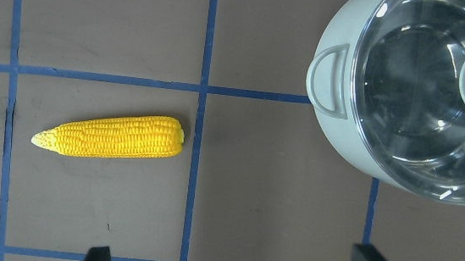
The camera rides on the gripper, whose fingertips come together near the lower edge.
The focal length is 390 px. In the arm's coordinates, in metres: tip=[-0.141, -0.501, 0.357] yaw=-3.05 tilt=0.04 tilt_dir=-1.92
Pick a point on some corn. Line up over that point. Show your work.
Corn: pixel (146, 136)
Spot straight below the gripper: (202, 139)
Error right in the image ≈ -0.065 m
Error up in the image ≈ 0.011 m
Image right, in the arm's axes = (cos(yaw), sin(yaw)) = (cos(-3.05), sin(-3.05)) = (-0.996, -0.091)
Image up, in the arm's axes = (-sin(yaw), cos(yaw)) = (0.091, -0.996)
Move = error right × image right + error up × image up = -0.065 × (-0.996, -0.091) + 0.011 × (0.091, -0.996) = (0.066, -0.005) m
New position = tip + move = (-0.141, -0.501) + (0.066, -0.005) = (-0.075, -0.506) m
Distance to move = √(0.066² + (-0.005)²) = 0.066 m
Already lined up (within 0.02 m)? 0.066 ≥ 0.02, so no
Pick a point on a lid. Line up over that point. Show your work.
Lid: pixel (408, 88)
Spot straight below the gripper: (202, 139)
Error right in the image ≈ 0.242 m
Error up in the image ≈ 0.064 m
Image right, in the arm's axes = (cos(yaw), sin(yaw)) = (cos(-3.05), sin(-3.05)) = (-0.996, -0.091)
Image up, in the arm's axes = (-sin(yaw), cos(yaw)) = (0.091, -0.996)
Move = error right × image right + error up × image up = 0.242 × (-0.996, -0.091) + 0.064 × (0.091, -0.996) = (-0.235, -0.086) m
New position = tip + move = (-0.141, -0.501) + (-0.235, -0.086) = (-0.376, -0.587) m
Distance to move = √((-0.235)² + (-0.086)²) = 0.250 m
Already lined up (within 0.02 m)? 0.250 ≥ 0.02, so no
